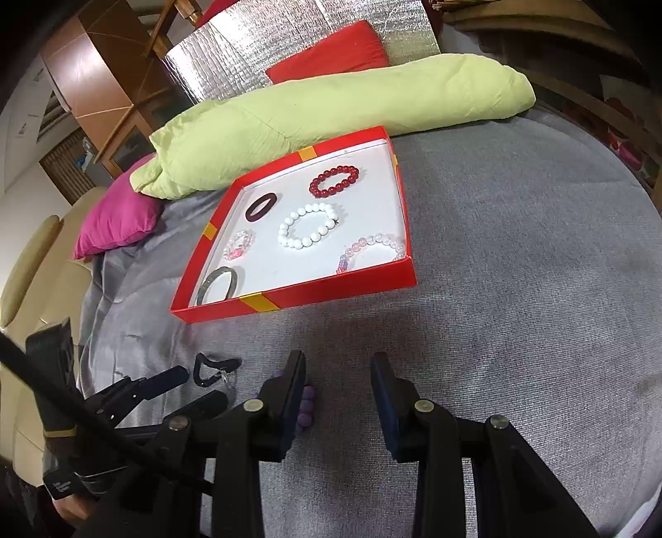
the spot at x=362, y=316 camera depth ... 18cm
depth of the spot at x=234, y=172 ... 42cm
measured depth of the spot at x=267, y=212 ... 32cm
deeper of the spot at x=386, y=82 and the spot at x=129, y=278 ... The spot at x=129, y=278
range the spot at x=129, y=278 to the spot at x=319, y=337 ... 65cm
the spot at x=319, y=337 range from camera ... 19cm
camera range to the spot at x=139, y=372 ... 27cm
